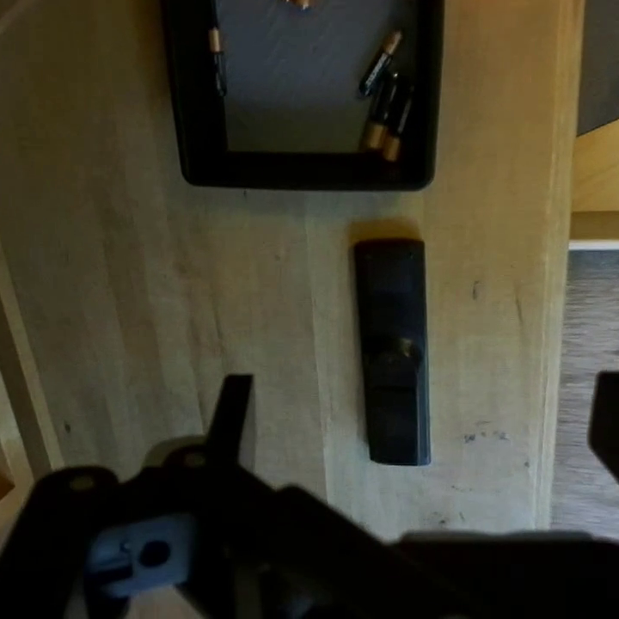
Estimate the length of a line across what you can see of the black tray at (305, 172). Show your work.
Real span ≈ 17.5 cm
Edge pixels: (171, 95), (439, 95)
Span in the image = 439 - 171 = 268 px
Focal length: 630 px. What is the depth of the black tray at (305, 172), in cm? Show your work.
Depth = focal length * real span / span in the image = 630 * 17.5 / 268 = 41.1 cm
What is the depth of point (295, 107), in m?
0.445
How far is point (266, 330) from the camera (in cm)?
52.9
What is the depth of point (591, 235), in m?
0.480
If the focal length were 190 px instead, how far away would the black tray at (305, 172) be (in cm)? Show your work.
Depth = focal length * real span / span in the image = 190 * 17.5 / 268 = 12.4 cm
